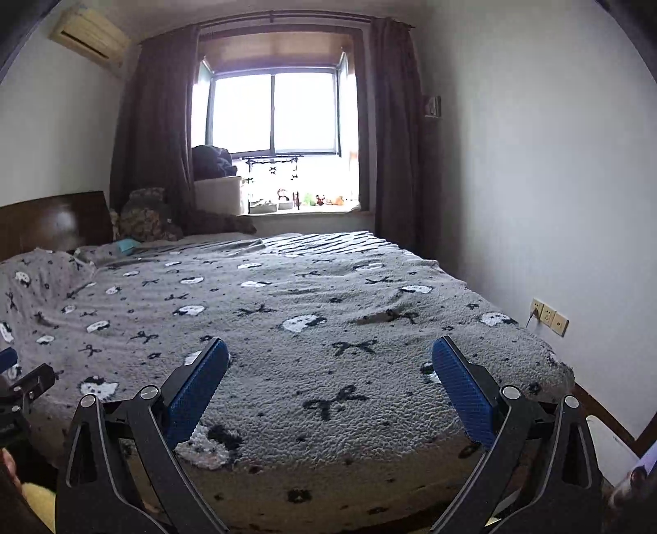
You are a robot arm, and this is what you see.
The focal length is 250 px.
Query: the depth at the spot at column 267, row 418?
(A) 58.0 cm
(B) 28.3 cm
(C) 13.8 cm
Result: (B)
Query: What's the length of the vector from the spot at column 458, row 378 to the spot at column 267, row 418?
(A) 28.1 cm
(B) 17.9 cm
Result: (A)
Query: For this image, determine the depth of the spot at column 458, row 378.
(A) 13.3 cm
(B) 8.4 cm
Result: (B)
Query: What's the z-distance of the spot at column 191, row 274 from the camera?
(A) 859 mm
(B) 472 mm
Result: (A)
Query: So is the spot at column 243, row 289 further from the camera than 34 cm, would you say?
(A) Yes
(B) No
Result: (A)
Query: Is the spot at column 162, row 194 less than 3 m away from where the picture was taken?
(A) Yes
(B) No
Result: (A)
